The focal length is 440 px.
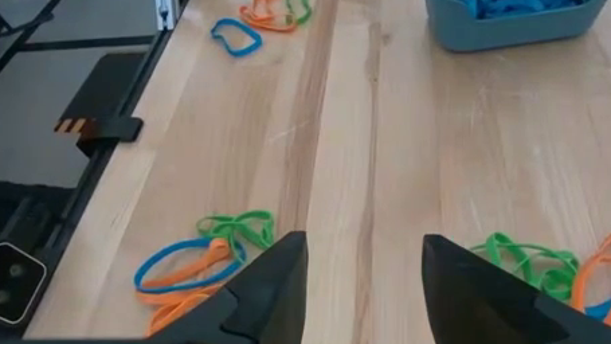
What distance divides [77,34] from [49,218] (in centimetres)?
209.4

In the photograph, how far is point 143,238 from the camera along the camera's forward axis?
32.7cm

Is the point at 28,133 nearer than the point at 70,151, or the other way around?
the point at 70,151

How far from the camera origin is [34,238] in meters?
0.320

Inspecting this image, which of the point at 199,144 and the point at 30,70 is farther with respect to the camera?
the point at 30,70

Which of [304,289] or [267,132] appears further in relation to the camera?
[267,132]

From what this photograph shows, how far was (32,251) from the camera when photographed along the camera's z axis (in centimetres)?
31.7

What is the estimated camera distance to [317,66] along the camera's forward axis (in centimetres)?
40.9

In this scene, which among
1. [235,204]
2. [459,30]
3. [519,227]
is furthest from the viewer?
[459,30]

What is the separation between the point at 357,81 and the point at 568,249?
0.214 m

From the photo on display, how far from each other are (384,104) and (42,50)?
7.225 feet

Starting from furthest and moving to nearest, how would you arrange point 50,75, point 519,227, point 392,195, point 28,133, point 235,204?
point 50,75 > point 28,133 > point 235,204 > point 392,195 > point 519,227

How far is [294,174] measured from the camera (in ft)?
1.102

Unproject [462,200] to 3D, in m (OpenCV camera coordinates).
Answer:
(0.108, 0.020, 0.294)

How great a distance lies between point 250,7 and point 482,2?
0.247m

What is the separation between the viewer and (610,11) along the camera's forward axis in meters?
0.379

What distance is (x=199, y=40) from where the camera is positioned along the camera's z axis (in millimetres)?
469

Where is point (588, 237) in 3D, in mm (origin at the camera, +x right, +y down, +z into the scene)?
(177, 41, 261)

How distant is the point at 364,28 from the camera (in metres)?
0.430

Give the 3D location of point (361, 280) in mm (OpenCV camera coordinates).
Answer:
(36, 69, 274)

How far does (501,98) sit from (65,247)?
0.358 metres

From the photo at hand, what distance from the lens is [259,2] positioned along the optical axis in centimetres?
49.5

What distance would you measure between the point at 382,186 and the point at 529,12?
20.7 cm
